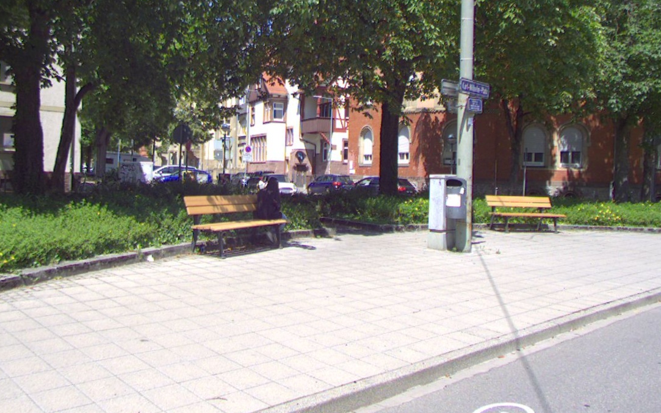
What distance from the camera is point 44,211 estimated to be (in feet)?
28.8

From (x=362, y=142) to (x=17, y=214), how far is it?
3712 cm

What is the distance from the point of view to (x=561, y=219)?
1745 cm

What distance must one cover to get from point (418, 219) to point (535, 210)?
3800 millimetres

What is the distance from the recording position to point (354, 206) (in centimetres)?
1641

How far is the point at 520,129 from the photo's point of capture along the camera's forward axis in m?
34.6

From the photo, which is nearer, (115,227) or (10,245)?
(10,245)

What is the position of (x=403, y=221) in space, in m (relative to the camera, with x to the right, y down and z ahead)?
(1.64, 0.32, 14.56)

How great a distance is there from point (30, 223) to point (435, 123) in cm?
3214

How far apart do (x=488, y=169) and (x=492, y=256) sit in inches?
1095

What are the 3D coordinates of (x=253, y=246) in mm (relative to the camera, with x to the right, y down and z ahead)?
(-1236, 613, 9601)

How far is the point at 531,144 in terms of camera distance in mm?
38191

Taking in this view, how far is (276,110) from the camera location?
6328cm

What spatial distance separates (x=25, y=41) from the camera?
10991mm

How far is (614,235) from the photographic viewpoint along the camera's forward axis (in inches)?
623

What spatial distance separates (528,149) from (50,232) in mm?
34927

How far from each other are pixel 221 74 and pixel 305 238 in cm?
509

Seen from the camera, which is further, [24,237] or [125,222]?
[125,222]

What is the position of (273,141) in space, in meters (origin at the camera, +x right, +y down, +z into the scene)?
(-5.81, -6.30, 60.27)

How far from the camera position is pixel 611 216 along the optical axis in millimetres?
17869

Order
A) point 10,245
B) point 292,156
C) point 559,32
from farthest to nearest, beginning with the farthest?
point 292,156 → point 559,32 → point 10,245

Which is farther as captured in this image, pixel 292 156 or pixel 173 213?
pixel 292 156

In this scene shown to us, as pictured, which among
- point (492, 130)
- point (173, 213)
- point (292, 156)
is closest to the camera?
point (173, 213)
